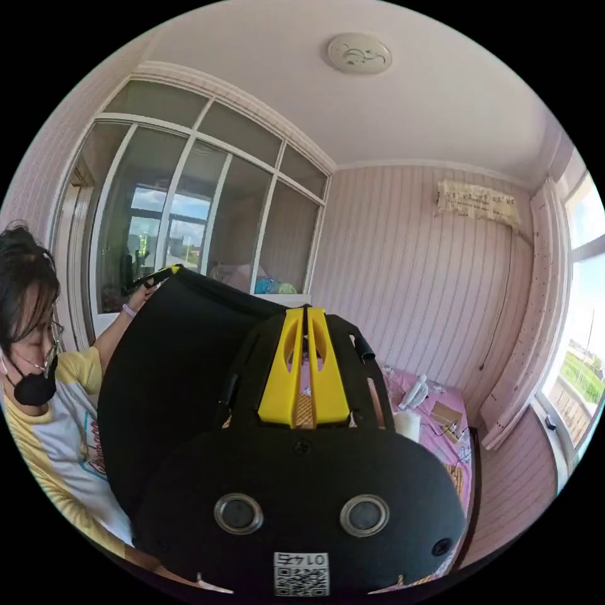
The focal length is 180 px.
Between the spot at 171,254 and the spot at 372,294, which is nearer the lens?
The spot at 171,254
Now find how far the spot at 382,232 is from the spot at 343,452.
2.35 m
Between the spot at 273,241 and the spot at 186,167, which is nearer the lens?
The spot at 186,167
Identify the one closer to the camera: the spot at 343,452 or the spot at 391,357.
The spot at 343,452
please estimate depth for the spot at 382,232
1.94 m
